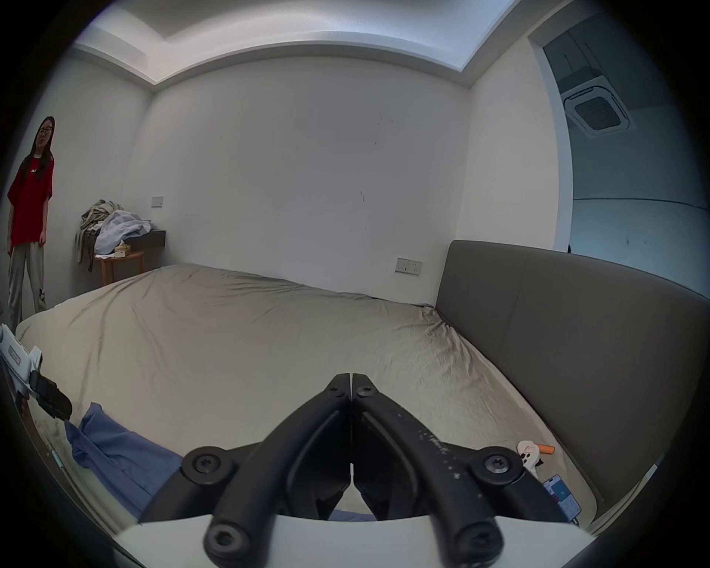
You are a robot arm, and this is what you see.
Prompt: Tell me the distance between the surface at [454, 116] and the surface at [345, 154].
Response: About 2.9 feet, straight-line.

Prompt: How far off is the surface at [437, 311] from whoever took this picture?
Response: Estimated at 4.3 feet.

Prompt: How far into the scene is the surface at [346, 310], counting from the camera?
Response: 3.5 feet from the camera.

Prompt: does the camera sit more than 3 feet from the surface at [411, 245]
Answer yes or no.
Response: Yes

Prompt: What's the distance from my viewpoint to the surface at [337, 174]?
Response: 4.0 feet, roughly.

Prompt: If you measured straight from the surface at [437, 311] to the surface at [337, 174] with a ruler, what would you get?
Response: I get 3.6 feet.

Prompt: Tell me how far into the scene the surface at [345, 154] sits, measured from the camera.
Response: Roughly 3.9 feet from the viewpoint.

